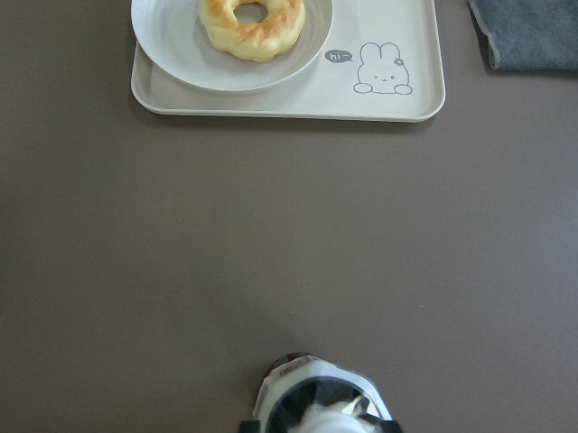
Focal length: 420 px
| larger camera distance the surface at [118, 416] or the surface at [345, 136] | The surface at [345, 136] |
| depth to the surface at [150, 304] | 348 millimetres |
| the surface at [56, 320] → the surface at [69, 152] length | 152 millimetres |
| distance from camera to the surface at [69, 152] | 386 millimetres |
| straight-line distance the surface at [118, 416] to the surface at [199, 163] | 219 millimetres |
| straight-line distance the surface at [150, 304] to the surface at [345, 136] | 233 millimetres |
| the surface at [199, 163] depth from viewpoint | 389 millimetres |
